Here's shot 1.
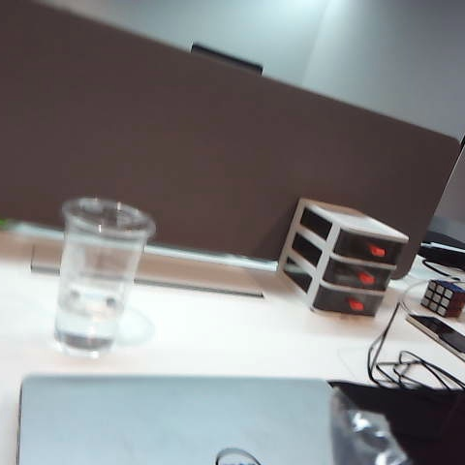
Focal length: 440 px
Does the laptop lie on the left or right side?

left

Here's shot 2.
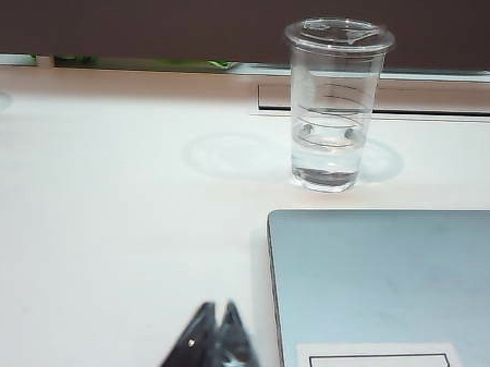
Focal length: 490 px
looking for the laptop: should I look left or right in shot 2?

right

